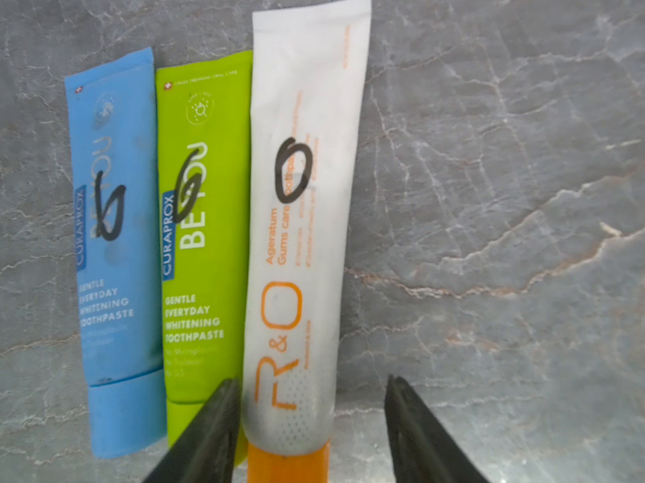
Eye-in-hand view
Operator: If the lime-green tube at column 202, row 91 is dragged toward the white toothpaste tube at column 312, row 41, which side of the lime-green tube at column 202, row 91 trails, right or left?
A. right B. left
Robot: B.
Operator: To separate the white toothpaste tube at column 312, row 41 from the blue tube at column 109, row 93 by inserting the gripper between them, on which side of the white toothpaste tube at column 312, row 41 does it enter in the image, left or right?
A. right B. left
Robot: B.
